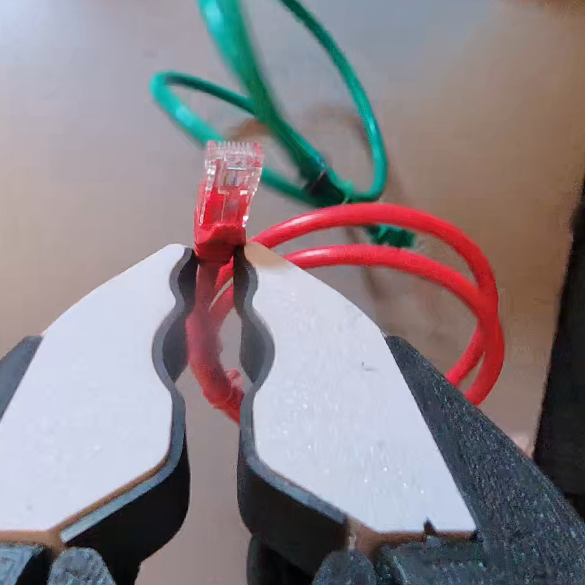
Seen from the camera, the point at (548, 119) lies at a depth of 12.7 in.
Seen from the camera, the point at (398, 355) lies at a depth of 3.8 in.
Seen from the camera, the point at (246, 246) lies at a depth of 4.9 in.
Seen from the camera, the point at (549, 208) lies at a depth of 12.5 in.
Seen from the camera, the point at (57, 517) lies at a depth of 2.4 in.
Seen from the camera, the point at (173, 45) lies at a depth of 10.4 in.
